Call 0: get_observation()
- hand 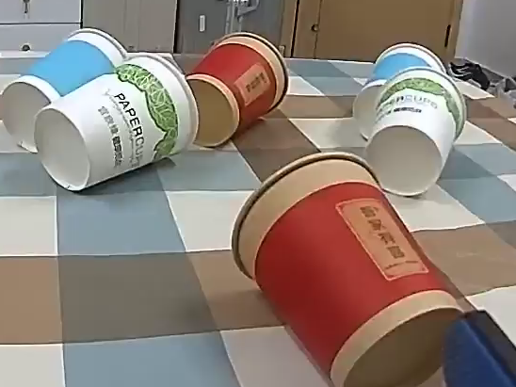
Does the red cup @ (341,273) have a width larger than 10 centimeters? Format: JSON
{"answer": false}

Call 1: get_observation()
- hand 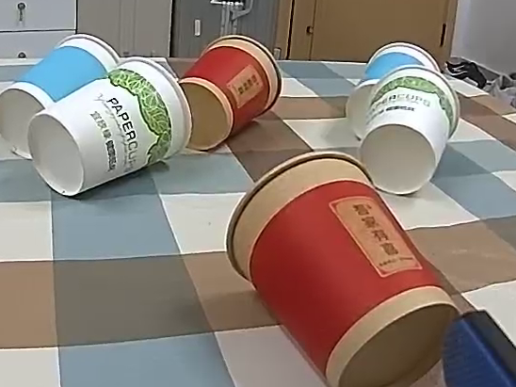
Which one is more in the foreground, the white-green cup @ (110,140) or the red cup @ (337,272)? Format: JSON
{"answer": "red cup"}

